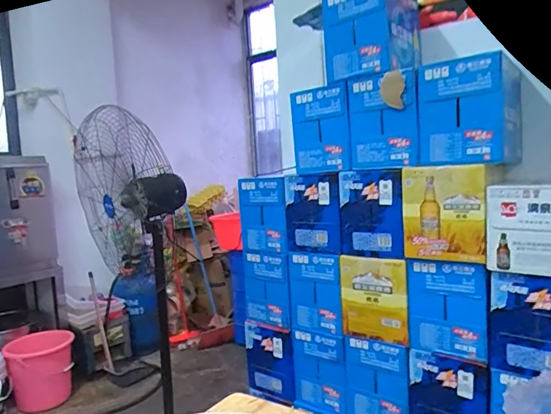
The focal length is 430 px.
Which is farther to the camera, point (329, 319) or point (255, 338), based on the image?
point (255, 338)

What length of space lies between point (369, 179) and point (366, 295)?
380mm

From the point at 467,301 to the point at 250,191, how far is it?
33.35 inches

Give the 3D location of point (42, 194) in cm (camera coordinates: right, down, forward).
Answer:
(-138.2, -7.4, 252.2)

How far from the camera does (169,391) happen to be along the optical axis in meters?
2.415

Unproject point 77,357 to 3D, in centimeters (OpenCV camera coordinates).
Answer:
(-119.5, 90.7, 257.1)

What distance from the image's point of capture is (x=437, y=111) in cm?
121.4

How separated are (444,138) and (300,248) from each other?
625 millimetres

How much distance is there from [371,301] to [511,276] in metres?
0.421

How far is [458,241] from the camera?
1209 mm

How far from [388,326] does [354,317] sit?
12.0cm

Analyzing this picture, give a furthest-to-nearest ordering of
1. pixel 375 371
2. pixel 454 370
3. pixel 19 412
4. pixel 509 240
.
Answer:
pixel 19 412, pixel 375 371, pixel 454 370, pixel 509 240

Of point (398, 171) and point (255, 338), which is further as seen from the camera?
point (255, 338)

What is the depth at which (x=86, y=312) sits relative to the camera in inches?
104.33

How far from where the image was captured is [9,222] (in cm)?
233.8

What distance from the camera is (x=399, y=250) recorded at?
1.330m

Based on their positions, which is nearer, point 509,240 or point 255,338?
point 509,240

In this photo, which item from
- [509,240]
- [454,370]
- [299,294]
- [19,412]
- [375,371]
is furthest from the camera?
[19,412]

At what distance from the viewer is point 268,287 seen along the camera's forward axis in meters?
1.680

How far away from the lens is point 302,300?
1588 millimetres

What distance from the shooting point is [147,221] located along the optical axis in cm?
149.8

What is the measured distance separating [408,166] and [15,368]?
86.47 inches

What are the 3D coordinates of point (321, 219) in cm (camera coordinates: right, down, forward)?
(16.3, 4.4, 149.4)
